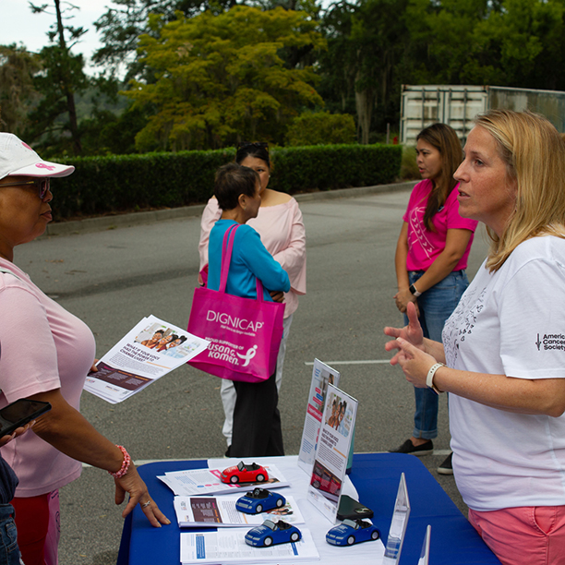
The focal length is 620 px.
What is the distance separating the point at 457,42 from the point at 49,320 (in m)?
46.8

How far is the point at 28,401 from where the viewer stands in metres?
1.52

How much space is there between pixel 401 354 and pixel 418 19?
46744 mm

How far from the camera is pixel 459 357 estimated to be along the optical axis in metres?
2.01

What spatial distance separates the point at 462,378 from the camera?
6.09 feet

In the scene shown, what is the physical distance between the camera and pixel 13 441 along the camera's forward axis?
1.94 meters

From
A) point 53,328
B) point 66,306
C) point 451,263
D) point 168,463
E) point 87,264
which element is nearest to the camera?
point 53,328

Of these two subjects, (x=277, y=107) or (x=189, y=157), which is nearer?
(x=189, y=157)

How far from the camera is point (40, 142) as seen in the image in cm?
3150

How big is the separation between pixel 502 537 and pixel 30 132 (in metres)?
32.0

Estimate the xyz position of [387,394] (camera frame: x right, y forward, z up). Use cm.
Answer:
(91, 544, -98)

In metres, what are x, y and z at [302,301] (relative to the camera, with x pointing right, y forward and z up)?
(0.27, 8.35, -0.25)

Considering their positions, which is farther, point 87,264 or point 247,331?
point 87,264

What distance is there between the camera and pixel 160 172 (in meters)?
16.6

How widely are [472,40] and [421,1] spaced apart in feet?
14.5

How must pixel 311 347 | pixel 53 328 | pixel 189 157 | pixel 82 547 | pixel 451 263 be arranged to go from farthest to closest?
pixel 189 157 > pixel 311 347 > pixel 451 263 > pixel 82 547 > pixel 53 328

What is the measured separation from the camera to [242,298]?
136 inches

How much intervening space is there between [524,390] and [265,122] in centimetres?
2662

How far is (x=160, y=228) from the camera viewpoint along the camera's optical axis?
14.7m

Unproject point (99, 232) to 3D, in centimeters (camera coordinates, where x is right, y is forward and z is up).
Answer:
(-414, 1412, 114)

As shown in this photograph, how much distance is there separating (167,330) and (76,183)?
12837 millimetres

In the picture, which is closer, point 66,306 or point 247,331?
point 247,331

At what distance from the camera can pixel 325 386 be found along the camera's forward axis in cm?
222
